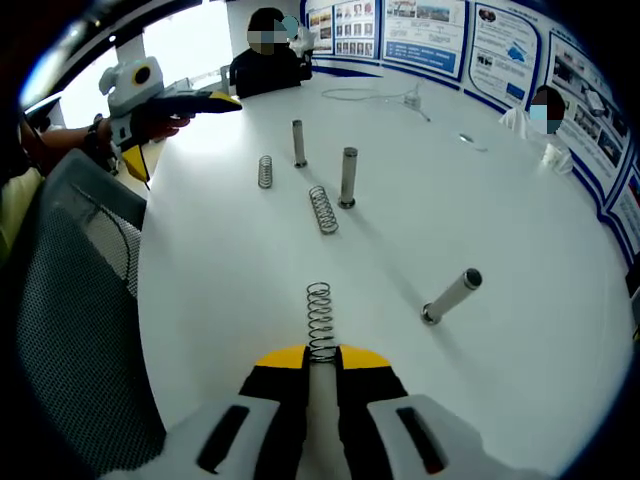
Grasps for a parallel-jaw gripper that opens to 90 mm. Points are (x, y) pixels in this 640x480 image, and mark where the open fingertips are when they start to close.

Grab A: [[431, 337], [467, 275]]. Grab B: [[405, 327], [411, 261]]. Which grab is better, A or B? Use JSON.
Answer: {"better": "A", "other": "misses"}

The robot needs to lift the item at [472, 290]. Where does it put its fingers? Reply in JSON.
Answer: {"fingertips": [[447, 335], [450, 271]]}

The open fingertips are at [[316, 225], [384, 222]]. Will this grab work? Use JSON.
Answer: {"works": false, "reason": "misses"}

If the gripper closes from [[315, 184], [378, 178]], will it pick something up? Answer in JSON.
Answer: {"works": true}

